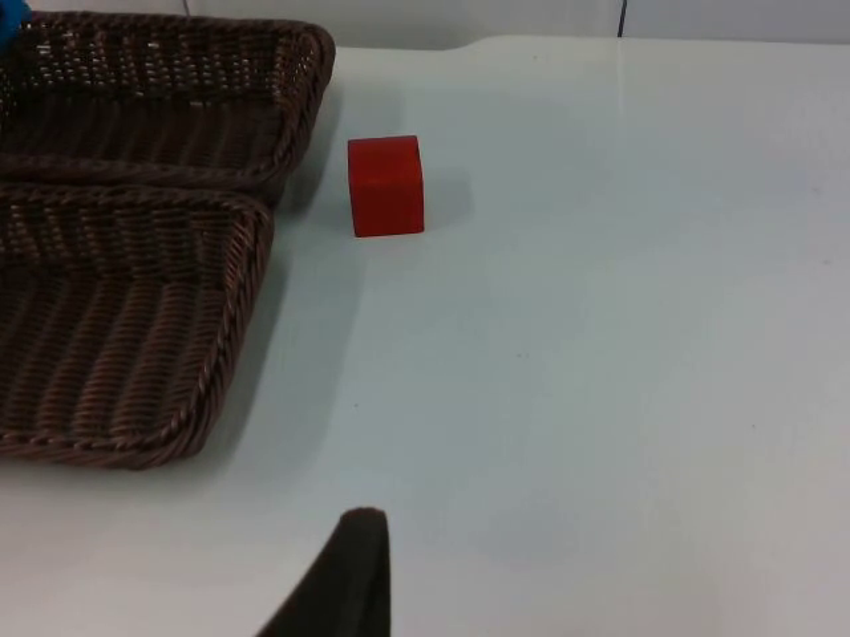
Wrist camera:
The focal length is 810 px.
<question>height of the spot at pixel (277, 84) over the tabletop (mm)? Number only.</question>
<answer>32</answer>
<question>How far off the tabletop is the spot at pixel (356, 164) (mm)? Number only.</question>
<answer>49</answer>
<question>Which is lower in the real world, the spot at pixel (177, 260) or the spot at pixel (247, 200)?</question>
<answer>spot at pixel (177, 260)</answer>
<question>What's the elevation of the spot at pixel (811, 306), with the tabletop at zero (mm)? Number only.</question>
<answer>0</answer>
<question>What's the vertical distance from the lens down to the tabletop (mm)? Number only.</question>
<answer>389</answer>
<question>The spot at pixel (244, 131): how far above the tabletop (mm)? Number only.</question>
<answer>16</answer>
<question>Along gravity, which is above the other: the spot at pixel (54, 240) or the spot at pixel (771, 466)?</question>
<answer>spot at pixel (54, 240)</answer>
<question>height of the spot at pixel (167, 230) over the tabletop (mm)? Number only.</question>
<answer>46</answer>
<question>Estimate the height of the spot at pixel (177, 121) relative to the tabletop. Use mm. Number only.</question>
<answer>16</answer>
